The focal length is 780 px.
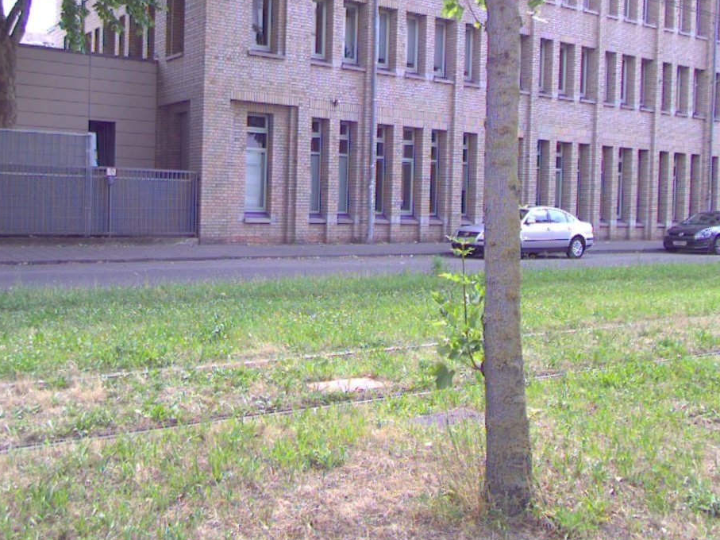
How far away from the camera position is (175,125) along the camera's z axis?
22603 millimetres

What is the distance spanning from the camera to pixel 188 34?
68.0ft

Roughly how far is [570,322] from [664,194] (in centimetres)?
2752

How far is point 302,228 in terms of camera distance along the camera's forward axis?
23.1 m

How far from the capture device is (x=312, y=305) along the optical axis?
9.82 meters

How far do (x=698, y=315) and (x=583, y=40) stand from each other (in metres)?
22.4

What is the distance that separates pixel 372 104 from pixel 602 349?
1759 centimetres

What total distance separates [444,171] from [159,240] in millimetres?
10717

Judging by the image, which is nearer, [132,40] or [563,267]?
[563,267]

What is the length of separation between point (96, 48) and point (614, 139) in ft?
66.5

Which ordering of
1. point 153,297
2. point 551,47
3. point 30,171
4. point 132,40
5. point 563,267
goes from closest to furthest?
point 153,297
point 563,267
point 30,171
point 132,40
point 551,47

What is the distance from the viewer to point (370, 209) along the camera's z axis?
24.7m

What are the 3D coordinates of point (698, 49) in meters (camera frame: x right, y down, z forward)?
(14.58, -9.25, 35.44)

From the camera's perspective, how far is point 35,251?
1602 centimetres

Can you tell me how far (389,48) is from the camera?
81.2 feet

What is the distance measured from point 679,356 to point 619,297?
424 cm

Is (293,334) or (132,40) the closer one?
(293,334)

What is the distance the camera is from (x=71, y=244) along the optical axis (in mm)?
17489

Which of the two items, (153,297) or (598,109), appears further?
(598,109)

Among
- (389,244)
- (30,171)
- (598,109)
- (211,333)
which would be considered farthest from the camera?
(598,109)

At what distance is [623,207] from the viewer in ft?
108

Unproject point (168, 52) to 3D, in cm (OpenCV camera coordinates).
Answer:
(-554, -606, 2180)

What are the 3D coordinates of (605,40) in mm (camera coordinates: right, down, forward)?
(9452, -8638, 31327)
